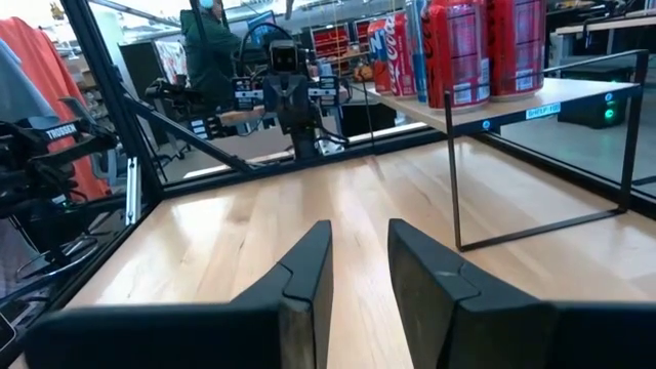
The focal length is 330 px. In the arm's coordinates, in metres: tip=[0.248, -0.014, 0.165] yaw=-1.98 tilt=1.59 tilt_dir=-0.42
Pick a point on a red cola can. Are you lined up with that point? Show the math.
Red cola can: pixel (454, 31)
Where the gripper would land if lowered vertically: below the image
Error right in the image ≈ 0.130 m
Error up in the image ≈ 0.261 m
Image right, in the arm's axes = (cos(yaw), sin(yaw)) = (cos(-1.98), sin(-1.98)) = (-0.398, -0.917)
Image up, in the arm's axes = (-sin(yaw), cos(yaw)) = (0.917, -0.398)
Move = error right · image right + error up · image up = 0.130 · (-0.398, -0.917) + 0.261 · (0.917, -0.398) = (0.188, -0.223) m
Target = tip + move = (0.248, -0.014) + (0.188, -0.223) = (0.436, -0.237) m
Length of the move = √(0.188² + (-0.223)²) = 0.292 m
Lined up (within 0.02 m)? 0.292 ≥ 0.02, so no
